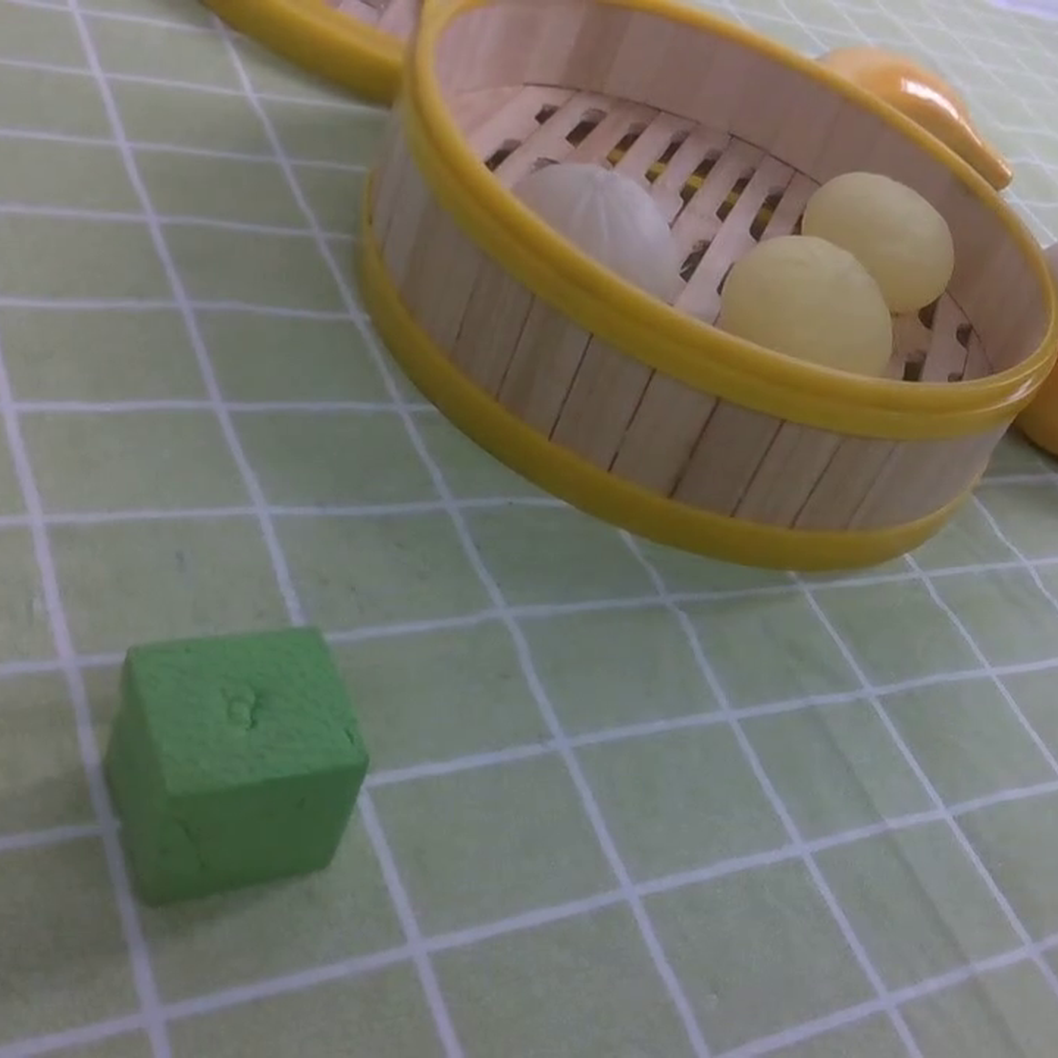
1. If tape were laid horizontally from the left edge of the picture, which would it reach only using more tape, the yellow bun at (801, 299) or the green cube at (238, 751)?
The yellow bun
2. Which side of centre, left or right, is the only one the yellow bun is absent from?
Left
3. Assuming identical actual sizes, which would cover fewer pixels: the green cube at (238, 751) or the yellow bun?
The yellow bun
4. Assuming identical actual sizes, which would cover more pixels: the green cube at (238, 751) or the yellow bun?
The green cube
